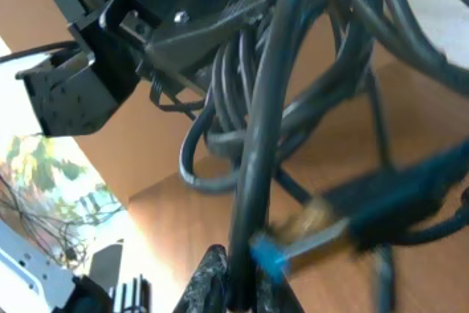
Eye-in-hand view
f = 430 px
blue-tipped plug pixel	(282, 253)
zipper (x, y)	No zipper in view.
